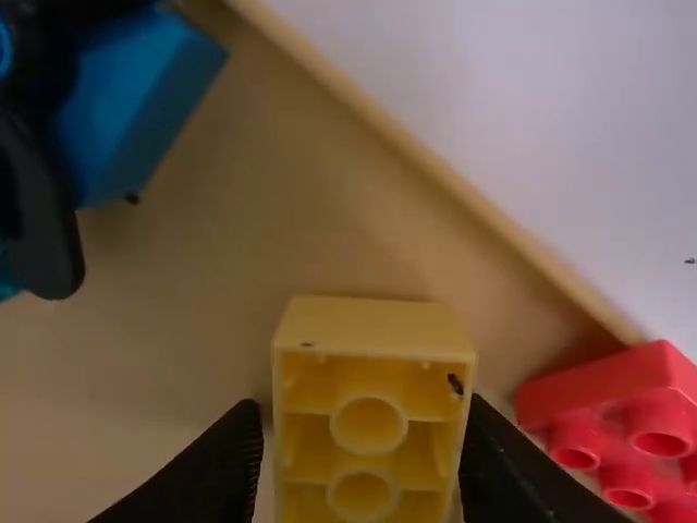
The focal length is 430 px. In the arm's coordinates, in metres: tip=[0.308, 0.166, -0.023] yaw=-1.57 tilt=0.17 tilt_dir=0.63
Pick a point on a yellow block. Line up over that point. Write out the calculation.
Yellow block: pixel (370, 326)
Going straight down, the gripper lands at: (360, 419)
Error right in the picture ≈ 0.003 m
Error up in the picture ≈ 0.028 m
Picture right, in the arm's axes = (cos(yaw), sin(yaw)) = (cos(-1.57), sin(-1.57)) = (0.001, -1.000)
Picture up, in the arm's axes = (-sin(yaw), cos(yaw)) = (1.000, 0.001)
Move = error right × picture right + error up × picture up = 0.003 × (0.001, -1.000) + 0.028 × (1.000, 0.001) = (0.028, -0.003) m
Goal = tip + move = (0.308, 0.166) + (0.028, -0.003) = (0.336, 0.163) m
Distance to move = √(0.028² + (-0.003)²) = 0.028 m
Lined up already (within 0.02 m)? 0.028 ≥ 0.02, so no
